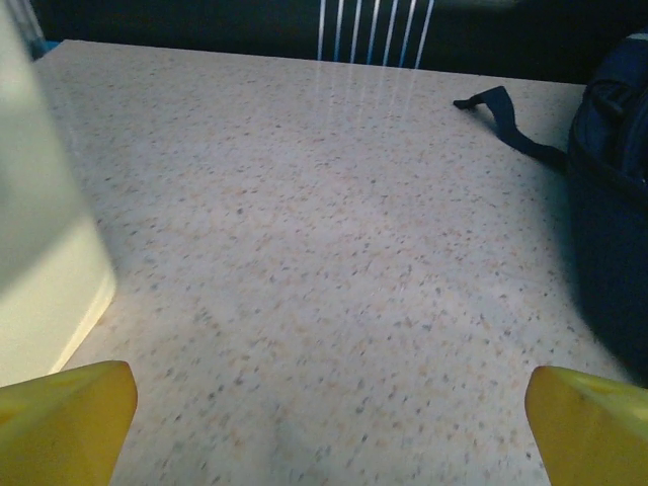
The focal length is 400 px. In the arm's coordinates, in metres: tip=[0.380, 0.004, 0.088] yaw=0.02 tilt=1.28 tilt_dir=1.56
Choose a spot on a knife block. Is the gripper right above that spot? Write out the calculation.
Knife block: pixel (41, 253)
Going straight down, the gripper lands at: (309, 481)
Error right in the picture ≈ -0.105 m
Error up in the picture ≈ 0.056 m
Picture right, in the arm's axes = (cos(yaw), sin(yaw)) = (cos(0.02), sin(0.02)) = (1.000, 0.020)
Picture up, in the arm's axes = (-sin(yaw), cos(yaw)) = (-0.020, 1.000)
Move = error right × picture right + error up × picture up = -0.105 × (1.000, 0.020) + 0.056 × (-0.020, 1.000) = (-0.106, 0.054) m
Goal = tip + move = (0.380, 0.004) + (-0.106, 0.054) = (0.274, 0.058) m
Distance to move = √((-0.106)² + 0.054²) = 0.119 m
Lined up (within 0.02 m)? 0.119 ≥ 0.02, so no
